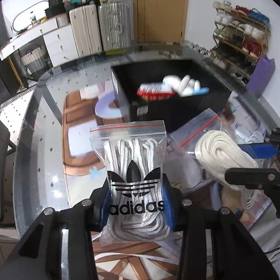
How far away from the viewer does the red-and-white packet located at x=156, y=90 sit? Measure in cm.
about 20.1 cm
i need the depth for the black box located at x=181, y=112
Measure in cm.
about 16.8 cm
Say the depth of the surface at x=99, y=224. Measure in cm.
about 6.1 cm
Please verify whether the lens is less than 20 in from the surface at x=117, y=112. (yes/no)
yes
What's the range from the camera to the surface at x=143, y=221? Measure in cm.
about 8.3 cm
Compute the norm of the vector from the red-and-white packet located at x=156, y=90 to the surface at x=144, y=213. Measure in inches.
about 7.0 in
